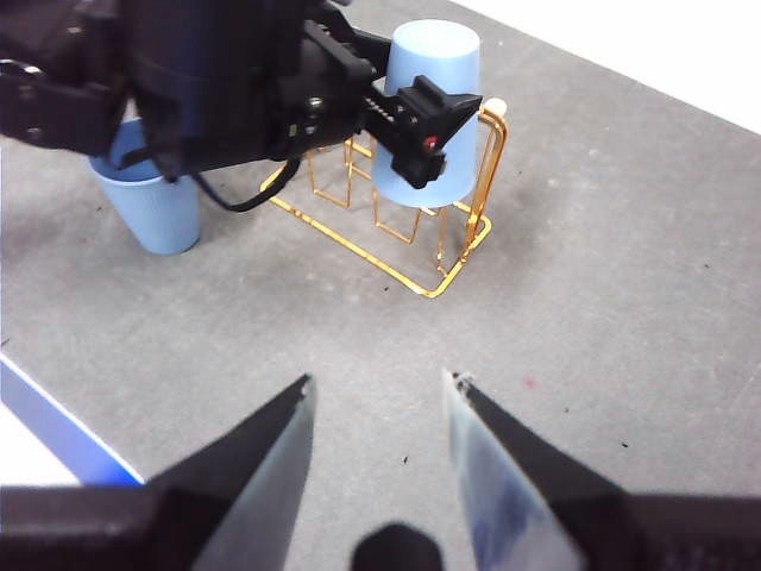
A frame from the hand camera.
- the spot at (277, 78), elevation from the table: 10 in.
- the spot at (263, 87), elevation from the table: 10 in.
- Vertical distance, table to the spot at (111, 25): 11 in.
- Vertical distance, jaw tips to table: 12 in.
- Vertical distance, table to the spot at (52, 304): 0 in.
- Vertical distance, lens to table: 17 in.
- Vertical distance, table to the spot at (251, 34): 12 in.
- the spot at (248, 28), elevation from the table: 12 in.
